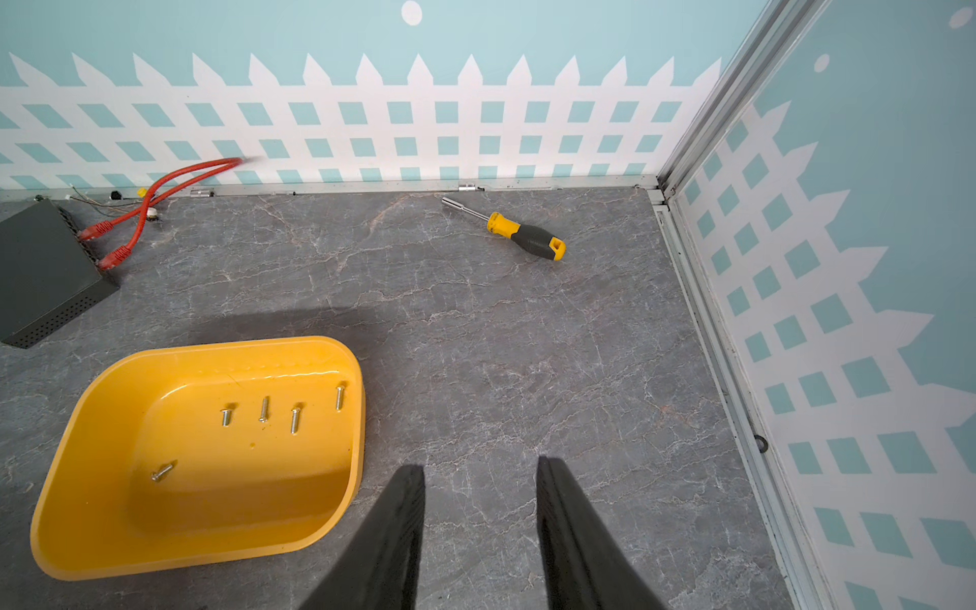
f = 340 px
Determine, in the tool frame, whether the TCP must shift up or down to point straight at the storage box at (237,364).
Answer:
Down
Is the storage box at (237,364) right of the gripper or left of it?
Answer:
Left
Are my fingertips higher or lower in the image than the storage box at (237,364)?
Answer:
Lower
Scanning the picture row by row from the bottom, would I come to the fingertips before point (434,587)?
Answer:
No
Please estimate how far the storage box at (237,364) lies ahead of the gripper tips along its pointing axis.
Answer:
0.227 m
